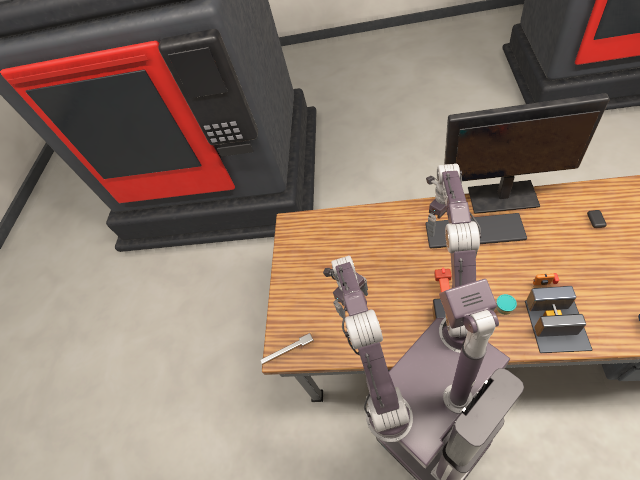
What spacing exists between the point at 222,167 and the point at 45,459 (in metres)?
2.182

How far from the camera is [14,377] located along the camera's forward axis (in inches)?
118.58

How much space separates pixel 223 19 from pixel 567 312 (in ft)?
6.898

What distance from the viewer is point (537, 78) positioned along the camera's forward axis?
11.085 ft

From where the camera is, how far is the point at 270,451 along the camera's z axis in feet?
7.882

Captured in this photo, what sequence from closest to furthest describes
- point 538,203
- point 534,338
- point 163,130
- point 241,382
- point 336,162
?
1. point 534,338
2. point 538,203
3. point 163,130
4. point 241,382
5. point 336,162

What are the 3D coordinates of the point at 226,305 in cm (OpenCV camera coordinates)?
(-68.4, 47.9, 301.8)

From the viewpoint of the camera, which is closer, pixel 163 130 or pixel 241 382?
pixel 163 130

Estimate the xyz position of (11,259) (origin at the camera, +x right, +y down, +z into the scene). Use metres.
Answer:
(-2.777, 0.176, 3.716)

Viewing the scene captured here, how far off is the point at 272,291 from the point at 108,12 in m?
1.612

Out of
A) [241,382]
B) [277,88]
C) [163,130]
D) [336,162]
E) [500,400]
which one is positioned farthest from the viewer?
[336,162]

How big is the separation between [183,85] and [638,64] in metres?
3.328

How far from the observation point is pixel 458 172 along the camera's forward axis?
52.38 inches

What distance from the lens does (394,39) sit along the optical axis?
4539 mm

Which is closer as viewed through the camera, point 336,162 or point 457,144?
point 457,144

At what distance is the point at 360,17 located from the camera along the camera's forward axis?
4.661 m

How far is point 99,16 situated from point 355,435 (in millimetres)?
2616

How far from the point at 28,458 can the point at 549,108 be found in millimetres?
3543

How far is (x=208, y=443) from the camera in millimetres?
2493

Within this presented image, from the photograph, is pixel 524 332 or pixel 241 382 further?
pixel 241 382

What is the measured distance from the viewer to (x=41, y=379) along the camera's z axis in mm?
2960

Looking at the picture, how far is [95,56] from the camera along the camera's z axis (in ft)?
6.973

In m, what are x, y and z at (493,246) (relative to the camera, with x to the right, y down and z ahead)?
(0.844, 0.032, 2.007)
